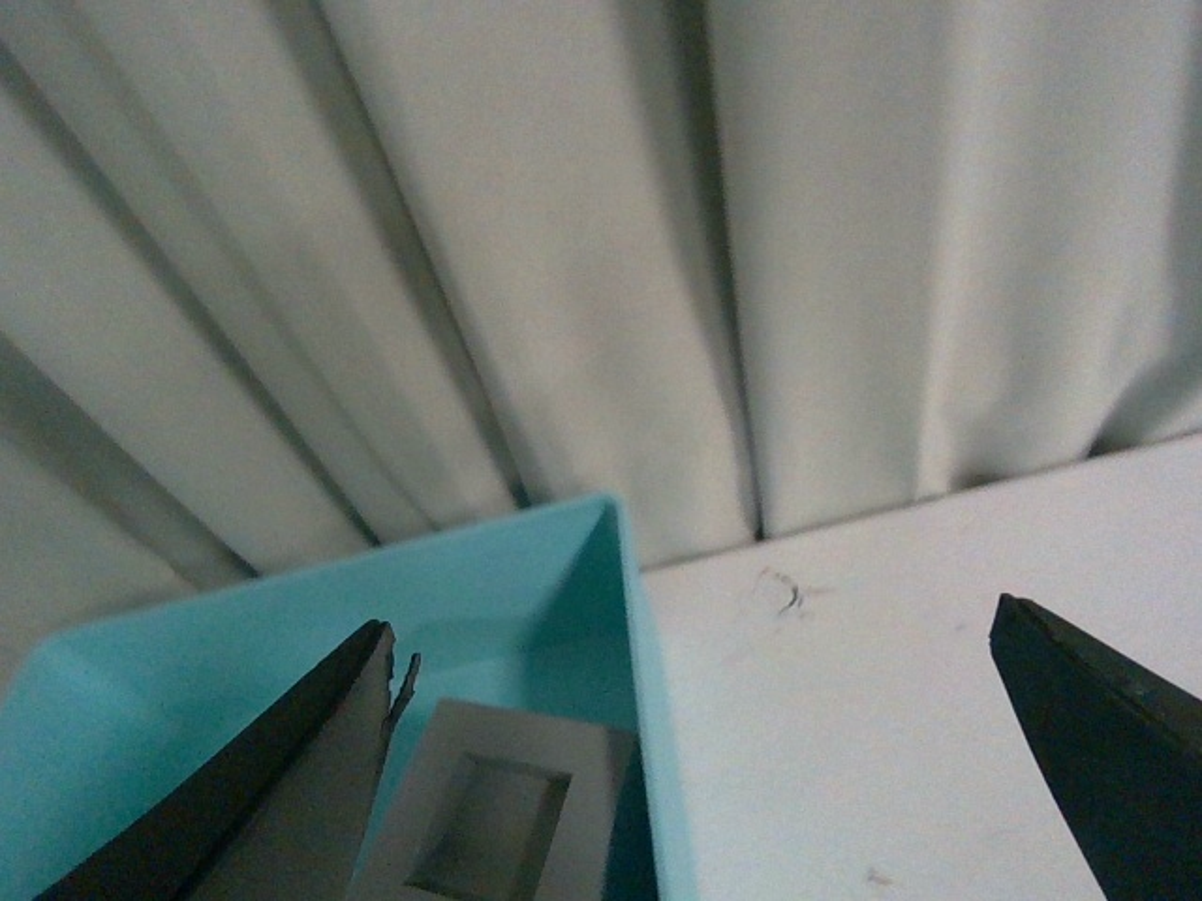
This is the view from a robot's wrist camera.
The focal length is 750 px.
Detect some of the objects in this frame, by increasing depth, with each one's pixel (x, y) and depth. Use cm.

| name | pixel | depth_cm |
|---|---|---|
| white curtain | [284, 284] | 27.1 |
| dark gray box | [493, 804] | 28.5 |

